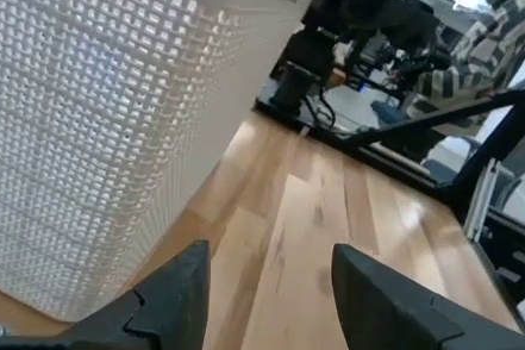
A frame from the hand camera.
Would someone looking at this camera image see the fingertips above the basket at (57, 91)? No.
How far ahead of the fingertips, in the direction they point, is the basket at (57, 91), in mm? Something like 55 millimetres.
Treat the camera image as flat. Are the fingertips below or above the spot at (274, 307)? The fingertips appear above the spot at (274, 307) in the camera image.
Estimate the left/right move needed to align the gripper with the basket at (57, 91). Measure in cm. That's 8.1 centimetres to the left.
